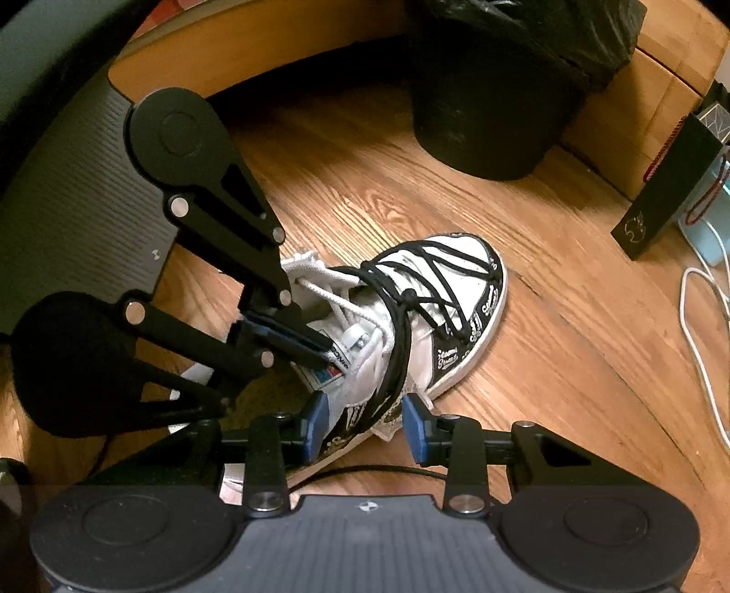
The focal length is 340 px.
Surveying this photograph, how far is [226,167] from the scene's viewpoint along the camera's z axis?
113 millimetres

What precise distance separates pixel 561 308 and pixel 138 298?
0.353 m

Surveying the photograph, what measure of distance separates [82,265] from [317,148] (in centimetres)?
39.4

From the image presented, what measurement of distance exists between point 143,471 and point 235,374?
0.068 m

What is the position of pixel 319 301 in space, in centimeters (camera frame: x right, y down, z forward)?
(-2.7, -1.4, 20.3)

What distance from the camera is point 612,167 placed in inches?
15.43

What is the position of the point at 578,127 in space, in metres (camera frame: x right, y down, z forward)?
(0.344, -0.315, 0.398)

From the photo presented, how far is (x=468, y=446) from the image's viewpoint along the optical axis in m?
0.082

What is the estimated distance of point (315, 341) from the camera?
0.165 metres

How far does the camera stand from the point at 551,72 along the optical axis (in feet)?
0.706

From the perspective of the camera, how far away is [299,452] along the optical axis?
0.096m

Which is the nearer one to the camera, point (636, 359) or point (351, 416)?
point (351, 416)

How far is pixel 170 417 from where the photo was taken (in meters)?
0.099

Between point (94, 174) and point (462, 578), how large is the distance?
0.130 metres

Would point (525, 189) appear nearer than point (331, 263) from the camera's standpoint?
No

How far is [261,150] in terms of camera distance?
15.87 inches

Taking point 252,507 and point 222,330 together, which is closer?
point 252,507

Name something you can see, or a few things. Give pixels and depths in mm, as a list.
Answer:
- black bin (493, 105): 283 mm
- wooden floor (570, 329): 301 mm
- shoe (438, 314): 234 mm
